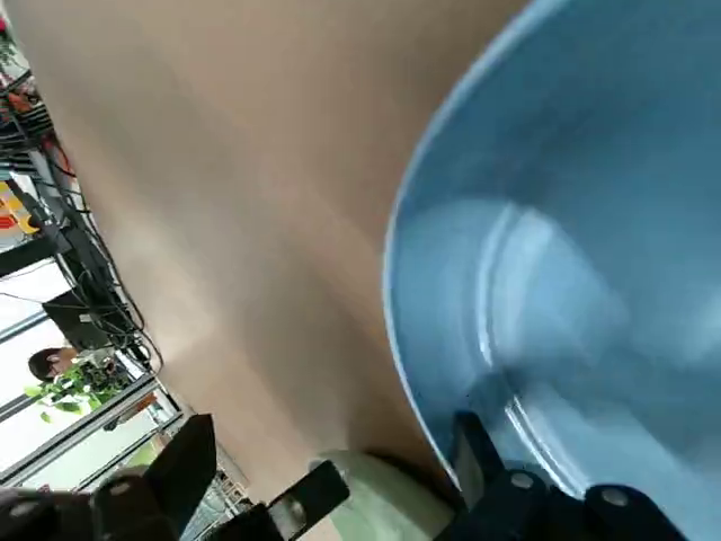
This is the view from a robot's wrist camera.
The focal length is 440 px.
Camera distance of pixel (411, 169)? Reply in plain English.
Depth: 9.2 centimeters.
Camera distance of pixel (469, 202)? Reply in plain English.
Depth: 10.3 centimeters.
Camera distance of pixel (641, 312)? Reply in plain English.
Depth: 9.8 centimeters.
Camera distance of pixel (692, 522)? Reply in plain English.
Depth: 11.4 centimeters.
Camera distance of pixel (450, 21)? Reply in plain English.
Depth: 9.4 centimeters.
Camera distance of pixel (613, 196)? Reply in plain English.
Depth: 9.0 centimeters.
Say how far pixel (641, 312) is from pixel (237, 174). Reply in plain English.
That's roughly 17.1 centimeters.
